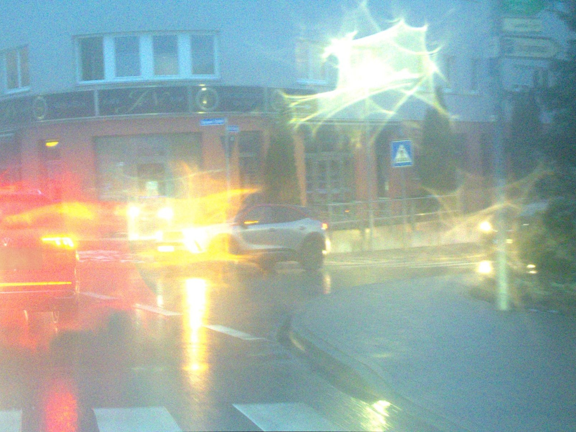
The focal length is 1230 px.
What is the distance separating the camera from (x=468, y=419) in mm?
8460

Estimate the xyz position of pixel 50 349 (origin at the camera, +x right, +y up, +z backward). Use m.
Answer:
(-2.57, -1.44, -13.36)

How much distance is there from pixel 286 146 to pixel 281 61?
8.95ft

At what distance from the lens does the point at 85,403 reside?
1352cm

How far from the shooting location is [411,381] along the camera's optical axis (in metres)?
9.78

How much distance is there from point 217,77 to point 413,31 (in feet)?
32.3

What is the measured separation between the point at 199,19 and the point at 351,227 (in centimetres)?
739

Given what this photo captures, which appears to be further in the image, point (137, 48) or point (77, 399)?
point (137, 48)

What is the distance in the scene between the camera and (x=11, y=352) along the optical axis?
522 inches

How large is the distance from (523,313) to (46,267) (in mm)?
5197

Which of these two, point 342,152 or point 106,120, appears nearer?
point 106,120

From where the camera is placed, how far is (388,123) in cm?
3578

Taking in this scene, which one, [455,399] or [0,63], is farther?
[0,63]

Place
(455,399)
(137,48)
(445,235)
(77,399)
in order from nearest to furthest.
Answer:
(455,399) < (77,399) < (137,48) < (445,235)

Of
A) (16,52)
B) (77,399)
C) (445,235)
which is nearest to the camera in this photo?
(77,399)

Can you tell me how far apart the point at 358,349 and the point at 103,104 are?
23.9 meters

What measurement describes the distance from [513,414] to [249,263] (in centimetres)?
2131

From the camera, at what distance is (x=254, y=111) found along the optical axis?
3512 centimetres

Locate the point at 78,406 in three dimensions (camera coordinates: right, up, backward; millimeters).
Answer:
(-2300, -2080, -13532)

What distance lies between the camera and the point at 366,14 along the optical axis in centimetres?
3968

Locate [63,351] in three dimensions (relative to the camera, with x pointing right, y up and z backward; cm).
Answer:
(-246, -148, -1354)

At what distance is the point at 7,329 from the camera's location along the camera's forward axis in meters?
13.3

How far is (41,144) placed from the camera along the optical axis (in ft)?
117
